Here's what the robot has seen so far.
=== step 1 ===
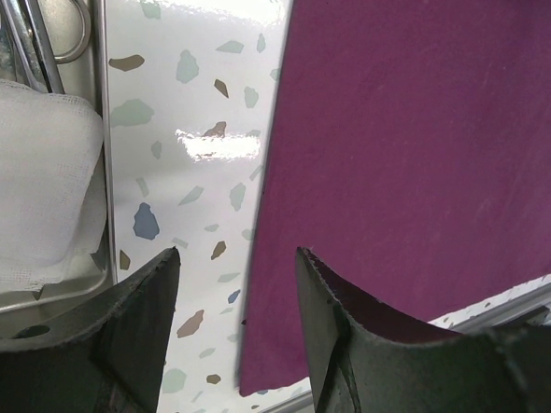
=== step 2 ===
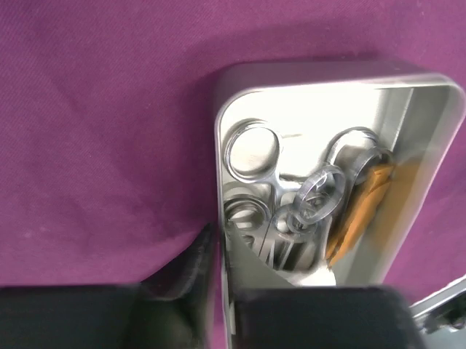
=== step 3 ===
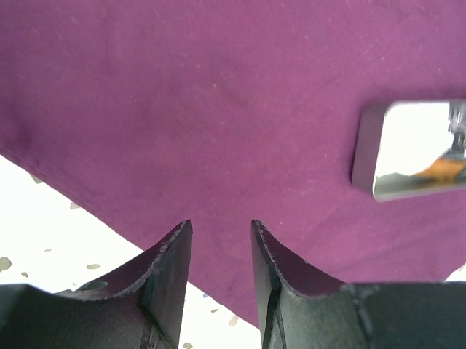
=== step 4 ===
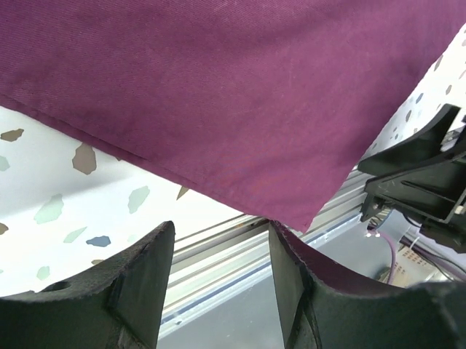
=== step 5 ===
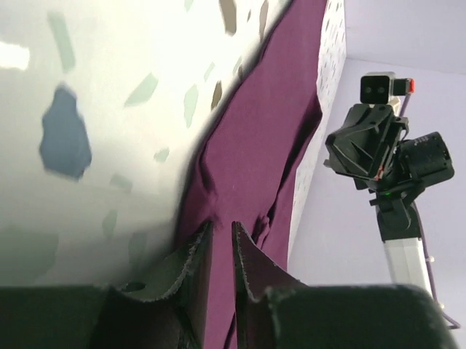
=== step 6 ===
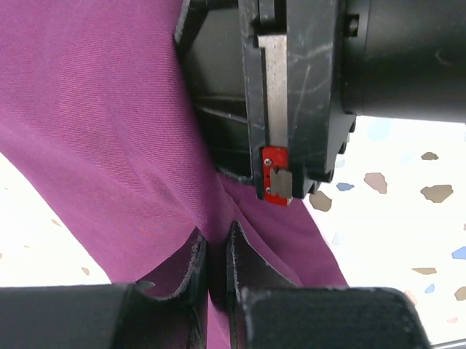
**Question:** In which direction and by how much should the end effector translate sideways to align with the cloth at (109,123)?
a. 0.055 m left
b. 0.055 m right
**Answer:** a

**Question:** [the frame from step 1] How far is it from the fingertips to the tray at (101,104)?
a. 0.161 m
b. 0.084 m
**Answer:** b

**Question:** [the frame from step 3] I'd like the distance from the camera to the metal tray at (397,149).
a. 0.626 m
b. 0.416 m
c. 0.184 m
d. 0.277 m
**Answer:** d

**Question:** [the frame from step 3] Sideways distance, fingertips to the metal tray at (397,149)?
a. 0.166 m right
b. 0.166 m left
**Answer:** a

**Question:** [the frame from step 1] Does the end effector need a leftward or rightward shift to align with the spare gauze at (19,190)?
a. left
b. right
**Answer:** a

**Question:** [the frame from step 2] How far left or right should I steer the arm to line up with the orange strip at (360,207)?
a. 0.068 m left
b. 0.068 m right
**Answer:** b

